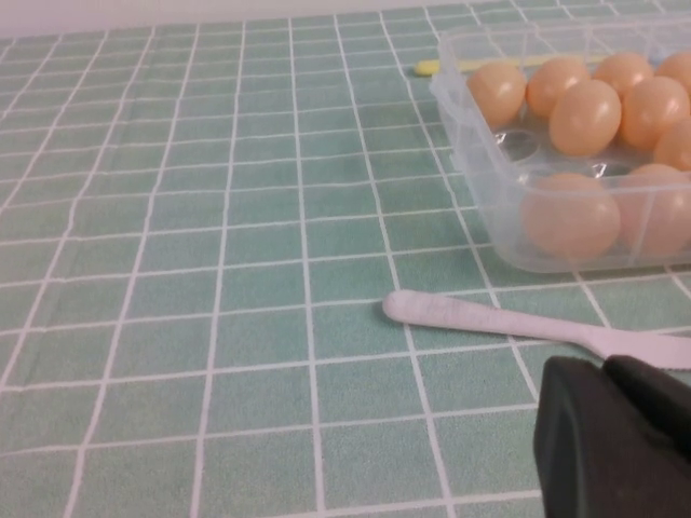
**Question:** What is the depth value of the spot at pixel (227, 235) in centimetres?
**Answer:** around 40.2 cm

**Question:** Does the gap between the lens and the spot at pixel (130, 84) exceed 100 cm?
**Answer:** no

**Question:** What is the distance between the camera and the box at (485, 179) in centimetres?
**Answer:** around 36.2 cm

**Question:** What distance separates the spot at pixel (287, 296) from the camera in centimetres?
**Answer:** around 35.3 cm

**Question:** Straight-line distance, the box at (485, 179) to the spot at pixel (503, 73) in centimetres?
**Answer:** around 14.3 cm

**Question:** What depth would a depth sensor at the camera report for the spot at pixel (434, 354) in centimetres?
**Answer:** around 31.3 cm

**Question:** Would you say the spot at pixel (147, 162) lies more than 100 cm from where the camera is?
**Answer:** no

